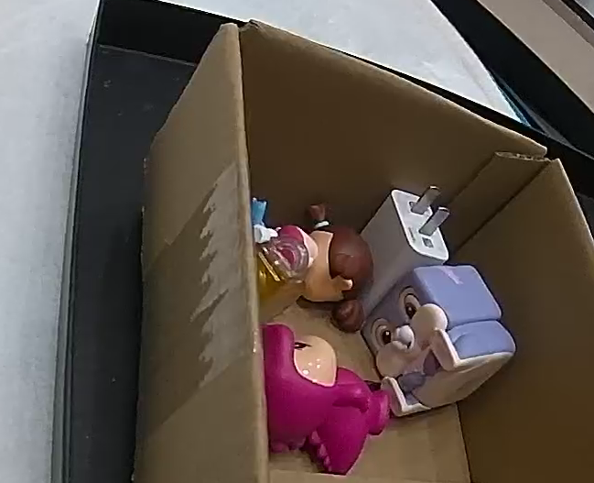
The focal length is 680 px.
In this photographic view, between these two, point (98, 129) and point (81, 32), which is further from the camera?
point (81, 32)

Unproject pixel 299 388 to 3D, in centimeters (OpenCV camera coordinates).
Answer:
(0.1, 4.8, 22.1)

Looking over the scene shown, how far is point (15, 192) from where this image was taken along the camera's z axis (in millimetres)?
261

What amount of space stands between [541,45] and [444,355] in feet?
2.026

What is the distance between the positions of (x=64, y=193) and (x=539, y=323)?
20.1cm

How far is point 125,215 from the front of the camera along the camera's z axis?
281 millimetres

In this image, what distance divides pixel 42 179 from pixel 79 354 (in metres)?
0.084

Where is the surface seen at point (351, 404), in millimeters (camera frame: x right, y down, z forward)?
(19, 56, 233)

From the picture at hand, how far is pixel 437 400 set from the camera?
26.5cm

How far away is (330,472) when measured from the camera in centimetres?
23.4

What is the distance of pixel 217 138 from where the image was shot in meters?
0.191

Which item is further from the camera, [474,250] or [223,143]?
[474,250]

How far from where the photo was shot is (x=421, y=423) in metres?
0.273

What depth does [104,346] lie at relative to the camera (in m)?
0.239

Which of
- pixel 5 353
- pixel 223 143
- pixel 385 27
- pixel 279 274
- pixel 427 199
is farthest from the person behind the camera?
pixel 385 27

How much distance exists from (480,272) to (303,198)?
86 millimetres

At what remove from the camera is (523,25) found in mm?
760

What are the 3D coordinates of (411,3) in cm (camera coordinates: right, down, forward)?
(9.7, -19.9, 53.7)

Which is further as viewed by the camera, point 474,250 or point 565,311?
point 474,250

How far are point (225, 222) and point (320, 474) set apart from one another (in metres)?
0.108

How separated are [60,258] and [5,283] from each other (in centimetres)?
2.6

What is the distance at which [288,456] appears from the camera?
0.235 m

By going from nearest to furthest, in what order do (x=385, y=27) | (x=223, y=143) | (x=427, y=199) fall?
(x=223, y=143) < (x=427, y=199) < (x=385, y=27)
